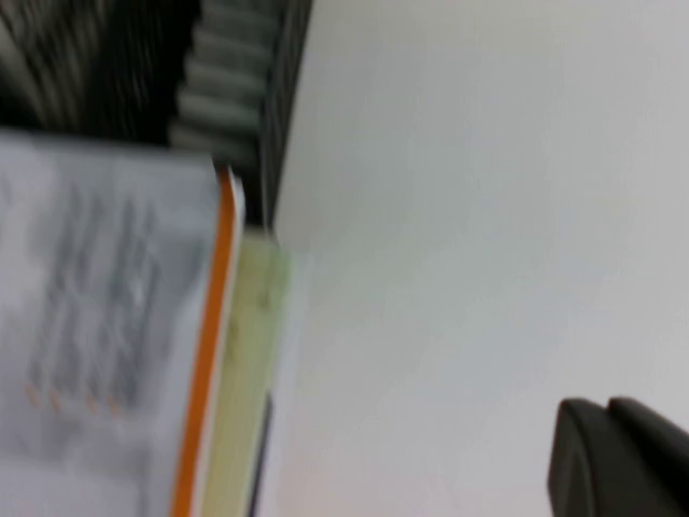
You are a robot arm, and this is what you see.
Prompt: Depth difference? the bare white table located at 463,214 vs. the spot at pixel 296,451. Answer in centimetres. Round it. Digits only.
Response: 6

Prompt: Which is the more distant of the spot at pixel 47,253 and the spot at pixel 556,381?
Response: spot at pixel 556,381

Prompt: Give me the range from the camera to the spot at pixel 152,477. Answer in centimetres. Round it. Digits only.
Response: 23

Prompt: Find the distance between the spot at pixel 152,477 and the bare white table located at 463,214. Answer in centimetres. Round it. Digits only.
Response: 26

Prompt: Compute the norm of the vector from the spot at pixel 47,253 to the spot at pixel 296,451. Answer in centimetres. Round it. Digits only.
Response: 17

Prompt: Next, the distance between the spot at pixel 301,77 and the spot at pixel 556,381. Answer in centimetres. Round it. Digits only.
Response: 25

Prompt: how far is the spot at pixel 553,311 from the spot at pixel 635,313 in real life
Answer in centimetres. Round it. Digits only.
Response: 5

Prompt: Depth reading at the spot at pixel 553,311 (centimetres)? Round it. Digits only.
Response: 40

